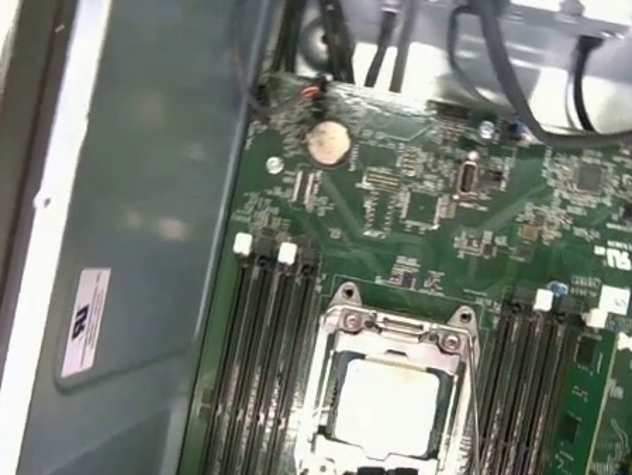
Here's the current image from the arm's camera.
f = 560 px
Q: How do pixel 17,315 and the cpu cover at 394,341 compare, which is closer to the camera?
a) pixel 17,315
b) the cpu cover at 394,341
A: a)
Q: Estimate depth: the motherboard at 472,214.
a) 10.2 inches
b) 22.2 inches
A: a)
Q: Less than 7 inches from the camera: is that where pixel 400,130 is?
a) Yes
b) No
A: b)
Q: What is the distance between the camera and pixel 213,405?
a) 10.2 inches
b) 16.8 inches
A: a)
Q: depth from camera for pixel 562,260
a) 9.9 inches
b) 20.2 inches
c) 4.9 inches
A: a)
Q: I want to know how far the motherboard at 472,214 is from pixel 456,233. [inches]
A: 0.4 inches.
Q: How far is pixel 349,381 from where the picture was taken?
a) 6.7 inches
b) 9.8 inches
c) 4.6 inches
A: b)
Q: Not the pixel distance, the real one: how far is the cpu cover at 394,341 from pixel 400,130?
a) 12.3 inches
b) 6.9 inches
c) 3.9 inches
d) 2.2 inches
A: c)
